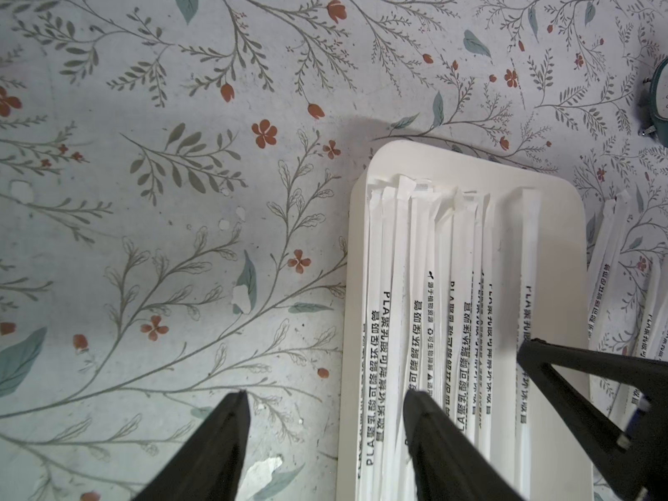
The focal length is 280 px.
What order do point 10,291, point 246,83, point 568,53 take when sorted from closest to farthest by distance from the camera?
point 10,291 → point 246,83 → point 568,53

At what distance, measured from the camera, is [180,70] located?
16.3 cm

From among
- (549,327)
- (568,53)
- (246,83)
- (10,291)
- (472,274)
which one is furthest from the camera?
(568,53)

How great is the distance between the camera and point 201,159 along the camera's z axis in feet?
0.538

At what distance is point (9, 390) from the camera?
0.131 m

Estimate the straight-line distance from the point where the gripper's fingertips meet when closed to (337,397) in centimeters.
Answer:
9.3

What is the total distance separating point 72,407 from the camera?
0.138 metres

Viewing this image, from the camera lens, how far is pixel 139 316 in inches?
5.86

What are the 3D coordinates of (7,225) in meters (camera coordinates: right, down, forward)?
(-0.155, -0.011, 0.134)

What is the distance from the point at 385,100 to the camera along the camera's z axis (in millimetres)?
207

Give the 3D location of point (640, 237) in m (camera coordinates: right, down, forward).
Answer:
(0.337, -0.014, 0.304)

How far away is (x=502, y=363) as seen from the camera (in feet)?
0.685

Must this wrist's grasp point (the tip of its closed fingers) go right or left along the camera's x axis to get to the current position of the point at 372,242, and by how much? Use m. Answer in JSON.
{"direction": "right", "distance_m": 0.024}

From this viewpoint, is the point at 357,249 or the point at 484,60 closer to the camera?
the point at 357,249

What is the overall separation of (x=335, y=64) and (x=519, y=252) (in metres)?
0.193

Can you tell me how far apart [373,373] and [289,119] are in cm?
16.3

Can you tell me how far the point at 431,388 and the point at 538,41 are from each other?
317 millimetres

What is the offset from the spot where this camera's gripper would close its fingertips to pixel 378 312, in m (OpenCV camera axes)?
(0.027, -0.011, 0.089)

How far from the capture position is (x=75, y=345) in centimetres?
14.0

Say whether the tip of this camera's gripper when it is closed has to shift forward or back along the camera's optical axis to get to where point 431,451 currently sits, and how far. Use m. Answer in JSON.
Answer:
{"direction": "back", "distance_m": 0.022}

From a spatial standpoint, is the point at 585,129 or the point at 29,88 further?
the point at 585,129

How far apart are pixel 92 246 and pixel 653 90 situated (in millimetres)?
520

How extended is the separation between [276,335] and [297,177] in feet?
0.308

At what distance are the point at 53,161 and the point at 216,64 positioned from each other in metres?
0.099

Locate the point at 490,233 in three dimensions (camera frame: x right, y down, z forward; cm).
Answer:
(12.0, -1.2, 21.4)

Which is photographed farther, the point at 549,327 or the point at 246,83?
the point at 549,327

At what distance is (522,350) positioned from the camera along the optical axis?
0.200 metres
